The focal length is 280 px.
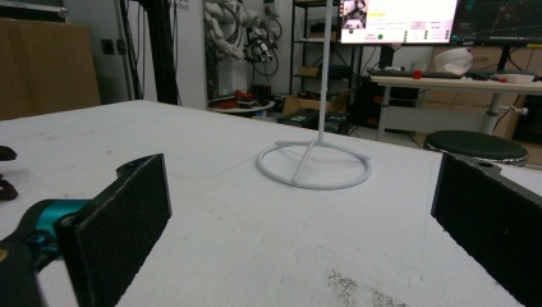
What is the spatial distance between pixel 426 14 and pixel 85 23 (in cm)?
236.2

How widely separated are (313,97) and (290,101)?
25.7cm

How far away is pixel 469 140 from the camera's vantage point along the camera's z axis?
104.0 centimetres

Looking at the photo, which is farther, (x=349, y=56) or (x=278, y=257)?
(x=349, y=56)

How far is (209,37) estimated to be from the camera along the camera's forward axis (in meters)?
2.840

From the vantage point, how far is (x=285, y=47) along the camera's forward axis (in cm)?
355.5

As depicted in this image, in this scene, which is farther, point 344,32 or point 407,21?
point 344,32

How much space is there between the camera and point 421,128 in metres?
1.709

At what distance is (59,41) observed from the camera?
165.2cm

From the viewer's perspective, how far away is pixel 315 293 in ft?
0.527

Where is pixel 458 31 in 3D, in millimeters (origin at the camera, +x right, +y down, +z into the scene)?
(1009, -656, 1485)

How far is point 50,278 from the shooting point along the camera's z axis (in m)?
0.168

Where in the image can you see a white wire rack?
(313, 161)

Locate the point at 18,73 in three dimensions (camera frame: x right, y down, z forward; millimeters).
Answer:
(-1393, -438, 1524)

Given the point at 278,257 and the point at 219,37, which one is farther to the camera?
the point at 219,37

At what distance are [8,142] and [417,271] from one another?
1.707ft

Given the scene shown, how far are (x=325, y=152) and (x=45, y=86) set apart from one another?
1935 millimetres

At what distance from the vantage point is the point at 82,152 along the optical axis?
0.361 meters
